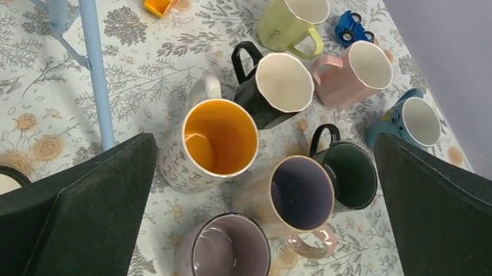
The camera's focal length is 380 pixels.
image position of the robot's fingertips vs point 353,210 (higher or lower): higher
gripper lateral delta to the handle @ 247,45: left by 3.2 centimetres
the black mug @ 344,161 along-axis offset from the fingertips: 18.6 centimetres
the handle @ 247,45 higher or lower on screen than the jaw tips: higher
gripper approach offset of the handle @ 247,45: 27.3 centimetres
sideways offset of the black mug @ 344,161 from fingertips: right by 10.4 centimetres
